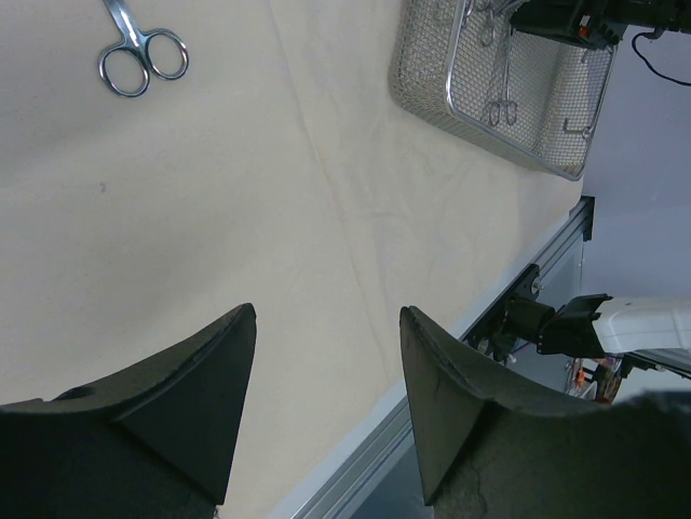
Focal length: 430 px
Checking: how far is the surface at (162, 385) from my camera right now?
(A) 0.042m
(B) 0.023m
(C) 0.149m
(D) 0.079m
(D) 0.079m
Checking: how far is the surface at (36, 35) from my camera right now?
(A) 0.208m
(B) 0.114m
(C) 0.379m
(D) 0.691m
(A) 0.208m
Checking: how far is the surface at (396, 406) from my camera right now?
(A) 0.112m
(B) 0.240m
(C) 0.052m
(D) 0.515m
(D) 0.515m
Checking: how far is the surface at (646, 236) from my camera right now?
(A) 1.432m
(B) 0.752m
(B) 0.752m
